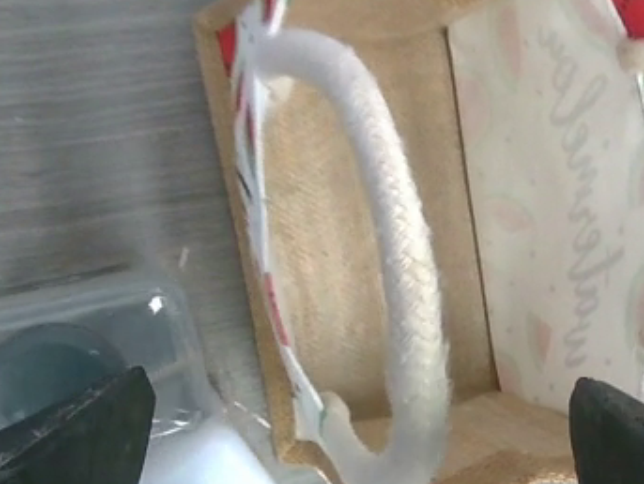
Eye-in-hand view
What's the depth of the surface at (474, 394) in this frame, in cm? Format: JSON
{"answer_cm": 38.9}
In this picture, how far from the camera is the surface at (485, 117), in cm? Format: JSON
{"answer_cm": 37.1}
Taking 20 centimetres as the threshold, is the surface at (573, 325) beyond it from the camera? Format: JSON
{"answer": true}
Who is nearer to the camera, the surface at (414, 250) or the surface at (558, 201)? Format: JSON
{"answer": "surface at (414, 250)"}
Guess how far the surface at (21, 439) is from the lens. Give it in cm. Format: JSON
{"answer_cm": 10.4}
